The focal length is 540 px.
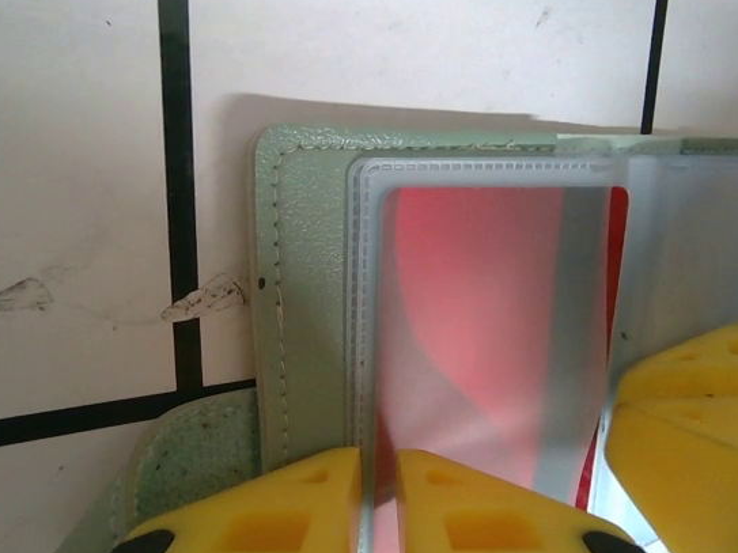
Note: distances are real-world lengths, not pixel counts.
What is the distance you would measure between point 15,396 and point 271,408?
0.04 meters

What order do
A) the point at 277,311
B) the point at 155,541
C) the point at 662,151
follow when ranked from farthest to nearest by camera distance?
the point at 662,151, the point at 277,311, the point at 155,541

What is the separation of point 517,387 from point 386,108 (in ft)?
0.20

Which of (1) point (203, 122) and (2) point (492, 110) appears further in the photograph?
(2) point (492, 110)

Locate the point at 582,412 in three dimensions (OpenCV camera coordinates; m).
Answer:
(0.047, 0.030, 0.118)

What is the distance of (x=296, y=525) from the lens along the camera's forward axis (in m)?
0.07

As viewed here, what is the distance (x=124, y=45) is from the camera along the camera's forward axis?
7.0 centimetres

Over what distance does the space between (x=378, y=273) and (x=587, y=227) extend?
0.158 feet

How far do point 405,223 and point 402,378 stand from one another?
1.07 inches

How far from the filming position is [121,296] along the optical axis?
7.5cm

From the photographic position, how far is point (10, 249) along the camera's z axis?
68mm

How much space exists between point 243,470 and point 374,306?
34mm

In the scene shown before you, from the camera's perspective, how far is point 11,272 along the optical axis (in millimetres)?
69

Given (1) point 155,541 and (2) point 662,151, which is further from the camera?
(2) point 662,151

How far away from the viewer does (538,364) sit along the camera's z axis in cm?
10.9

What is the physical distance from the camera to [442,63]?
0.09m

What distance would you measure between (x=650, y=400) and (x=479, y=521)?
0.05 m

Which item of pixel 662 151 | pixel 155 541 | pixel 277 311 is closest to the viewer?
pixel 155 541

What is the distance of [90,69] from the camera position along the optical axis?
68 millimetres

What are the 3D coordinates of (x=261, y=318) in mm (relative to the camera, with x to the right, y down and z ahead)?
(-16, 6, 82)

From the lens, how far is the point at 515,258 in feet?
0.33

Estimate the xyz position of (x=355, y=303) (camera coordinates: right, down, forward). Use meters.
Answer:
(-0.002, 0.004, 0.087)
